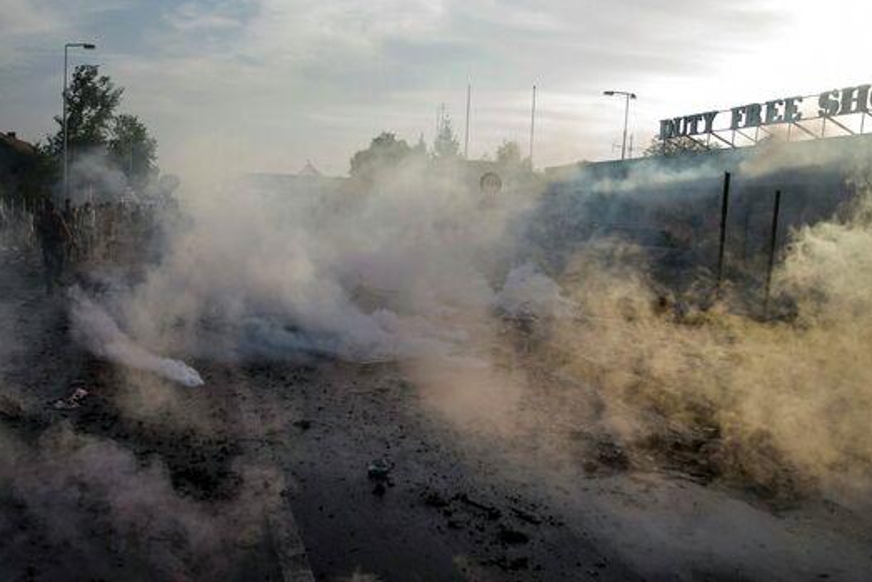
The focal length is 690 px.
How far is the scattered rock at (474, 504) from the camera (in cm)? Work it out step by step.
Opposite edges: (457, 493), (500, 518)
Real size: about 30.1 cm
Size in the image = sqrt((500 - 457)^2 + (518 - 493)^2) = 50 px
Distance from the camera = focal length * real size / size in the image = 690 * 30.1 / 50 = 415.4 cm
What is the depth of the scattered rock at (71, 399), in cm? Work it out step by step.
Opposite edges: (57, 409), (88, 390)
Real size: about 31.7 cm
Size in the image = sqrt((88 - 57)^2 + (409 - 390)^2) = 36 px
Distance from the camera = focal length * real size / size in the image = 690 * 31.7 / 36 = 607.6 cm
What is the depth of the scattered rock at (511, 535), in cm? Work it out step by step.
Opposite edges: (497, 533), (529, 539)
Real size: about 18.2 cm
Size in the image = sqrt((529 - 497)^2 + (539 - 533)^2) = 33 px
Distance from the camera = focal length * real size / size in the image = 690 * 18.2 / 33 = 380.5 cm
